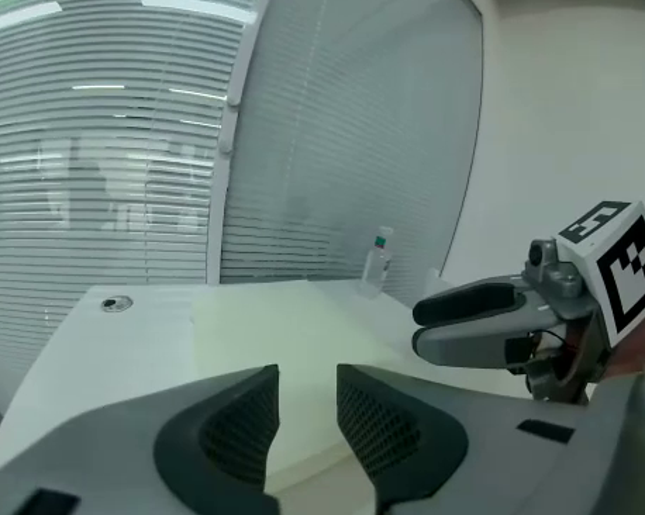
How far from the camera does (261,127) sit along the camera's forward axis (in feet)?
1.525

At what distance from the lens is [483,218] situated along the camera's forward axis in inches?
37.84

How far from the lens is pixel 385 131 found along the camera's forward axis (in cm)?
64.5

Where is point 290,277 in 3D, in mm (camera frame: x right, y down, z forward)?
(-98, 64, 652)

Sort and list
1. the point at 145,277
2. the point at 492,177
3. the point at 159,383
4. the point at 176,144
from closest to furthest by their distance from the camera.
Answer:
the point at 159,383 → the point at 176,144 → the point at 145,277 → the point at 492,177

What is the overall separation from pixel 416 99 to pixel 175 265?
0.970 m

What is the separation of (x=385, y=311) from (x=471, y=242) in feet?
2.575

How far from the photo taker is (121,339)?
25.1cm

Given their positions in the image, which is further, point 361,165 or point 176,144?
point 361,165

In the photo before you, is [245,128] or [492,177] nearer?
[245,128]

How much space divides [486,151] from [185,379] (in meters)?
1.479

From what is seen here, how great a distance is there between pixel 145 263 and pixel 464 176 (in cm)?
137.1

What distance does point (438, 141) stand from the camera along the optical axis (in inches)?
31.11

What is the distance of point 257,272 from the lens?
58.7 cm

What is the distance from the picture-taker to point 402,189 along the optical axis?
768 mm

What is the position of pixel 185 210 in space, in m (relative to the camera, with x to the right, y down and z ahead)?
(-0.323, -0.115, 0.441)

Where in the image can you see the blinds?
(95, 148)

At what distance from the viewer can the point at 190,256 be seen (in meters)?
0.479
